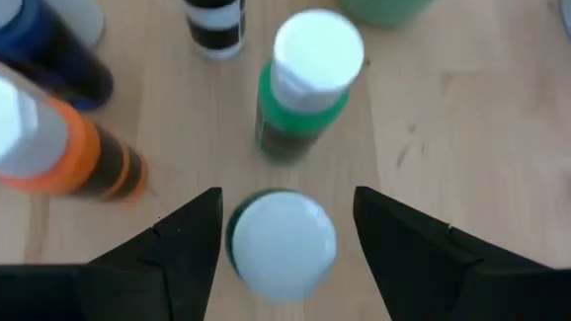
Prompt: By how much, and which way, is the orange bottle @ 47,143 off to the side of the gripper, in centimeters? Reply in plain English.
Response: For the fingers to line up with the orange bottle @ 47,143, the hand should shift 7 centimeters left.

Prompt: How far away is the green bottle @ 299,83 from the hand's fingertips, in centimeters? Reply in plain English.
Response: The distance from the fingertips to the green bottle @ 299,83 is 4 centimeters.

